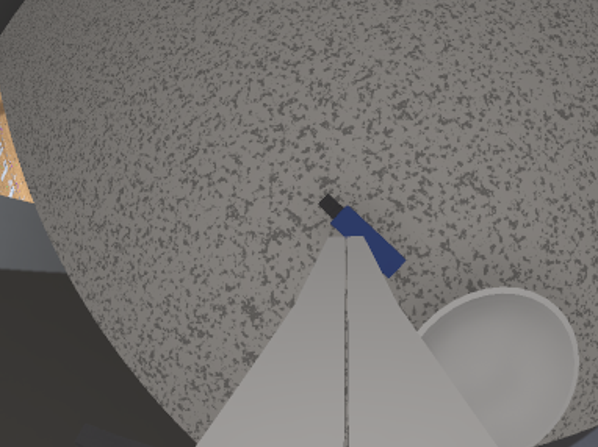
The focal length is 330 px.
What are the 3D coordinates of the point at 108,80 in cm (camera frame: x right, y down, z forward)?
(-17.6, -12.4, 24.6)

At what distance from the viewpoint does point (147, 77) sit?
0.232m

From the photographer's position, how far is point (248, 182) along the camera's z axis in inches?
7.63

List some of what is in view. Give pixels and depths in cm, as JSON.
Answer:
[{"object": "bowl", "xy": [507, 361], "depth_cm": 13.9}, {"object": "plug", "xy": [357, 227], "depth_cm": 16.1}]

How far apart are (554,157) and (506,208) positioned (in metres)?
0.047

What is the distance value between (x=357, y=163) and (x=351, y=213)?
0.033 m

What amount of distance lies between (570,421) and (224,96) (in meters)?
0.305

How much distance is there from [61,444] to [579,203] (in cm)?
65.1

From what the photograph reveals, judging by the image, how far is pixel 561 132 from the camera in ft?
0.483

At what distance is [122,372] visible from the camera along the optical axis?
0.570 metres

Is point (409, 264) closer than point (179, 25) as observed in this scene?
Yes

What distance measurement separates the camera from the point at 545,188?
5.81 inches

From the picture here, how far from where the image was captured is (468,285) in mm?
154

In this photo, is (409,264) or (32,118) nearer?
(409,264)

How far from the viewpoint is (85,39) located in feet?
0.899

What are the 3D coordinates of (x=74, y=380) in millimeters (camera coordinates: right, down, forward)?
(-409, 281, 456)

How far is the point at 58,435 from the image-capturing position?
339 millimetres

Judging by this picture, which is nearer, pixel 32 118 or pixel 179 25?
pixel 179 25
